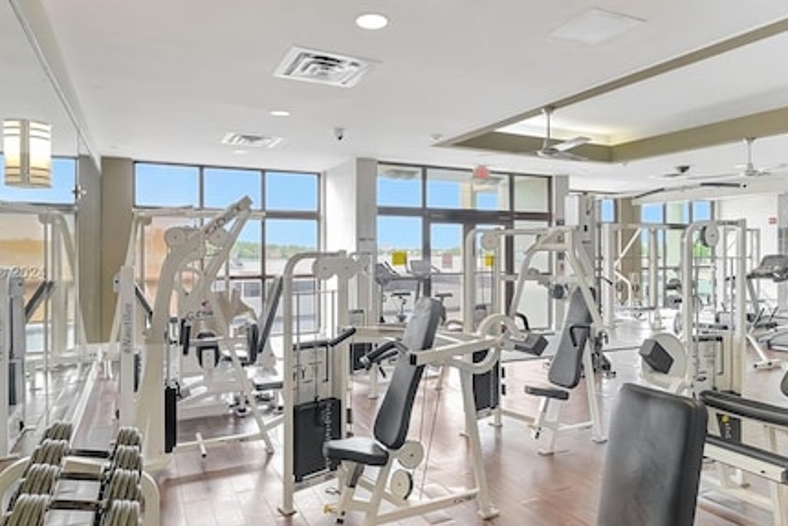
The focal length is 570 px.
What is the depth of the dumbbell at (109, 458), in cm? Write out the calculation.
Edges: (30, 457), (139, 465)
Actual span ≈ 30.3 cm
Apparent span = √((139 − 30)² + (465 − 457)²) = 109 px
Distance = focal length × actual span ÷ apparent span = 570 × 30.3 ÷ 109 = 158.4 cm
